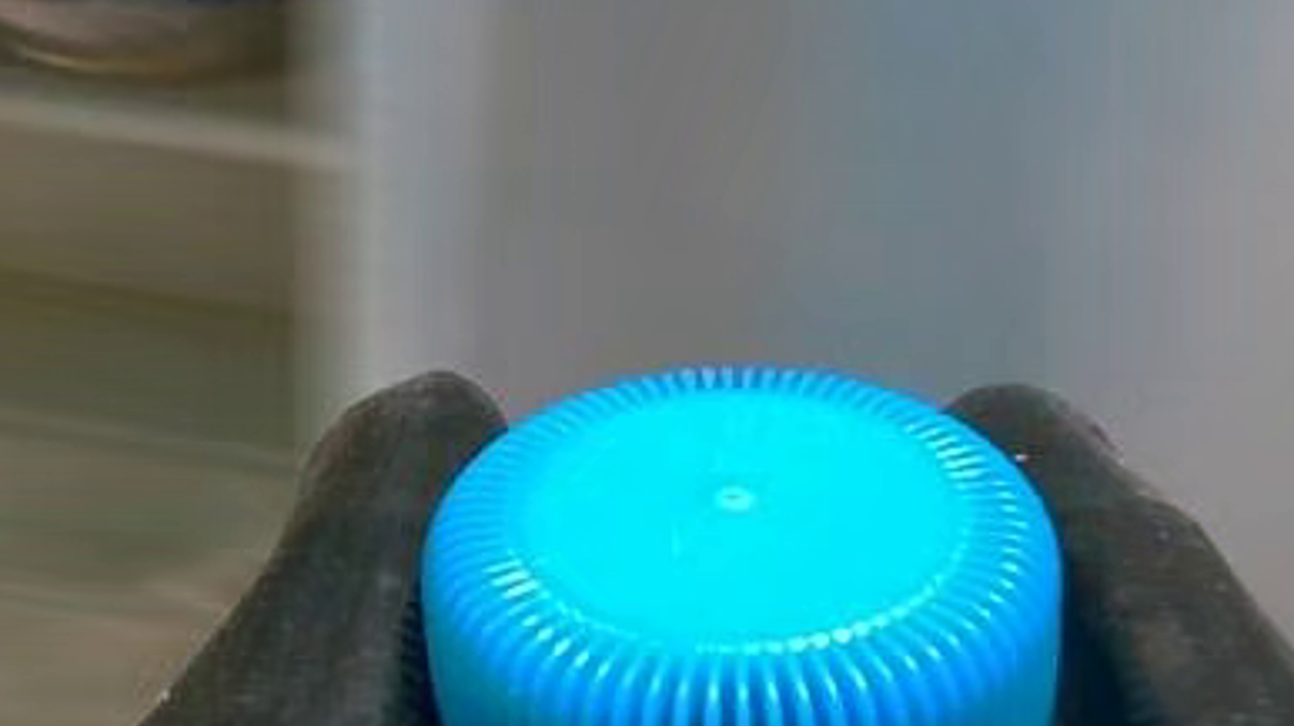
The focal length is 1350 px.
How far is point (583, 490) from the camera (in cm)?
7.1
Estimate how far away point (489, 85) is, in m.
0.23
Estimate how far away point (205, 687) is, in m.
0.06
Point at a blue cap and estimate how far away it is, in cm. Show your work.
Position in the image: (743, 603)
Opposite edges: (433, 670), (1054, 670)
Size in pixels = 1054 - 433 = 621 px
True size ≈ 3.0 cm
Depth = focal length × true size / size in pixels = 1350 × 3.0 / 621 = 6.5 cm
